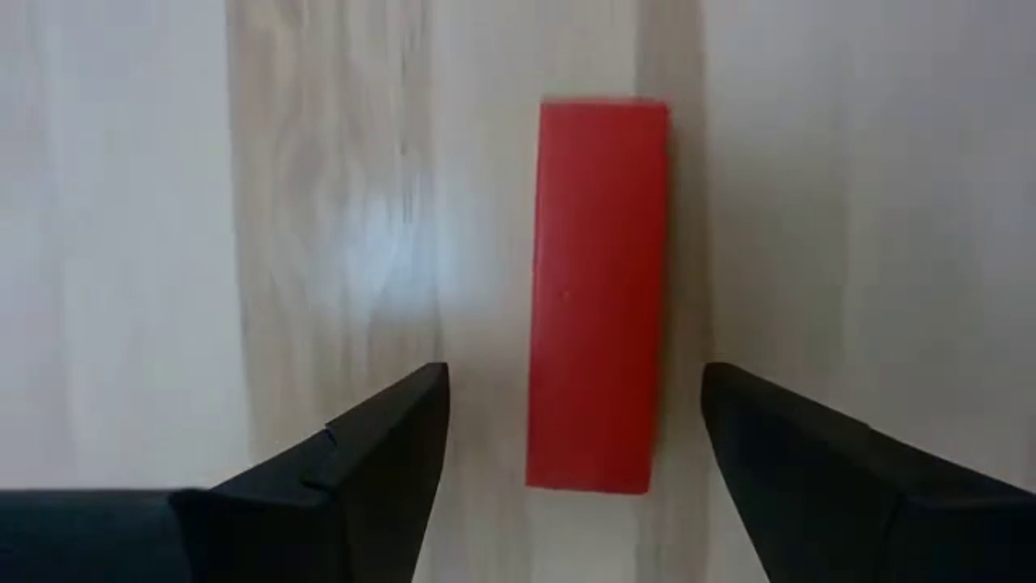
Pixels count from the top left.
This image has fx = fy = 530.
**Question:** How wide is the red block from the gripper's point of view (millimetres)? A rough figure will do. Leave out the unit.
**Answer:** 24

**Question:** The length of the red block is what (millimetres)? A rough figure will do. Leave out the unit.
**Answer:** 75

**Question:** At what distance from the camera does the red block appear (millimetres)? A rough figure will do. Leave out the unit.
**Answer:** 100

